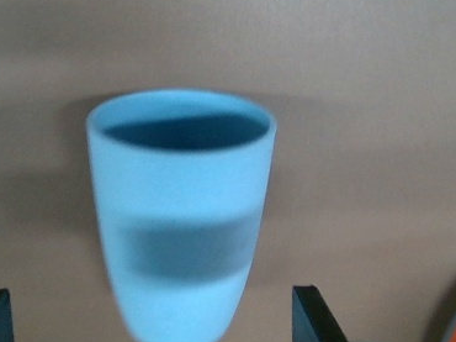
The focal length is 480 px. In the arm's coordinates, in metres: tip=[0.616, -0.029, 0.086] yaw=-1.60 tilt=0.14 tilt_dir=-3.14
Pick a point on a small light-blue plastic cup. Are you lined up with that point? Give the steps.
Small light-blue plastic cup: at (179, 156)
Going straight down, the gripper lands at: (156, 244)
Gap right in the picture ≈ 0.010 m
Gap up in the picture ≈ 0.039 m
Picture right, in the arm's axes = (cos(yaw), sin(yaw)) = (cos(-1.60), sin(-1.60)) = (-0.029, -1.000)
Picture up, in the arm's axes = (-sin(yaw), cos(yaw)) = (1.000, -0.029)
Move = gap right × picture right + gap up × picture up = 0.010 × (-0.029, -1.000) + 0.039 × (1.000, -0.029) = (0.039, -0.011) m
Target = tip + move = (0.616, -0.029) + (0.039, -0.011) = (0.655, -0.040) m
Distance to move = √(0.039² + (-0.011)²) = 0.041 m
Lined up (within 0.02 m)? 0.041 ≥ 0.02, so no
